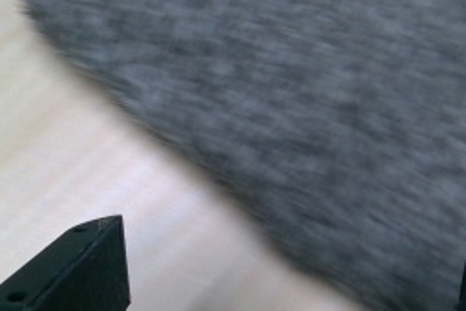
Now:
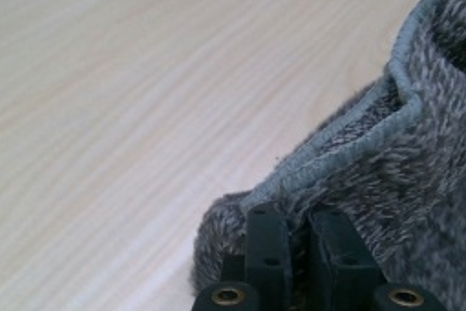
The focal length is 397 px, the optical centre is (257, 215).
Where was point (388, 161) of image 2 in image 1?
moved
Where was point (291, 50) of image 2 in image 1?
out of view
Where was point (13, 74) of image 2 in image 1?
out of view
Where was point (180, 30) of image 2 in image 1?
out of view
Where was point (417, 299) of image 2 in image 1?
on the gripper
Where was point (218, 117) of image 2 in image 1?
out of view
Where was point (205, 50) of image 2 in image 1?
out of view
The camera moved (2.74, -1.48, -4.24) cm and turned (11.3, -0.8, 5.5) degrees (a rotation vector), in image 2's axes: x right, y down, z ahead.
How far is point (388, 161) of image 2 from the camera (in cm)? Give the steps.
In image 1: it moved, so can't triangulate
Depth ≈ 10.1 cm
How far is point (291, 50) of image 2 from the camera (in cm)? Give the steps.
In image 1: out of view, so can't triangulate
Depth ≈ 27.6 cm
